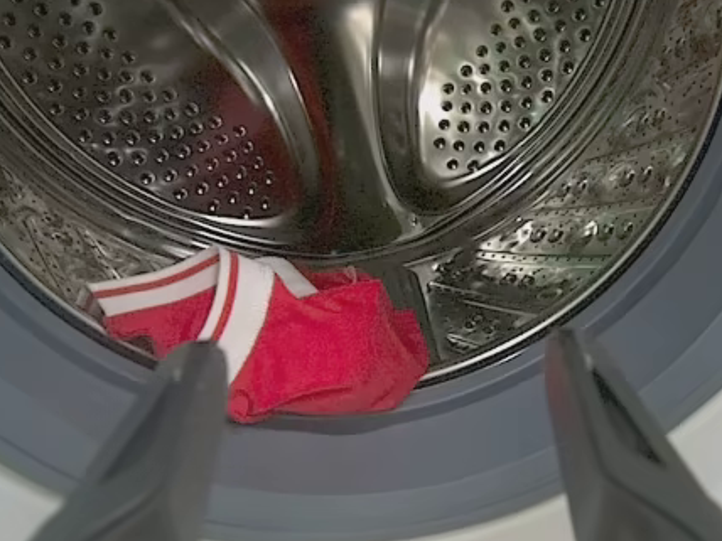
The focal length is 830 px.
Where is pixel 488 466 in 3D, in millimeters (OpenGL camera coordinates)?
(46, -71, -304)

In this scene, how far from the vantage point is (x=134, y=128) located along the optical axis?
0.518 m

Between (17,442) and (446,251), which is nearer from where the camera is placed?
(17,442)

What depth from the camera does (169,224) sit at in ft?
1.776

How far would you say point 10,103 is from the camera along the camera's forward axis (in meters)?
0.478

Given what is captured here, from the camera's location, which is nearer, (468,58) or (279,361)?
(279,361)

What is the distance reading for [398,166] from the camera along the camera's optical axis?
54.0 centimetres

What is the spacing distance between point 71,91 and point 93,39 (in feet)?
0.115

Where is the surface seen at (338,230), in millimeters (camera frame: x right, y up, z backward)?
(-15, 27, -556)

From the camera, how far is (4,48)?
473mm

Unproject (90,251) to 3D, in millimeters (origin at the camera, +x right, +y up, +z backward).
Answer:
(-159, 11, -498)

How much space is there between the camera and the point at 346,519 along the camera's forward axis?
1.002ft

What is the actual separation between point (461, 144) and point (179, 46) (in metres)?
0.185

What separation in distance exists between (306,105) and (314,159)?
0.124ft

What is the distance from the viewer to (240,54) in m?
0.500

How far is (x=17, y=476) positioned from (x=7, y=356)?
3.8 cm

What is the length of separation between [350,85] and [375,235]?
0.349 ft

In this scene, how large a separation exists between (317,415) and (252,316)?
5.1 centimetres

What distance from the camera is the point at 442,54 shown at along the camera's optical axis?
50.2 centimetres

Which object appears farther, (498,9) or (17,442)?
(498,9)

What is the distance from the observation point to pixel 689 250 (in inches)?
11.48
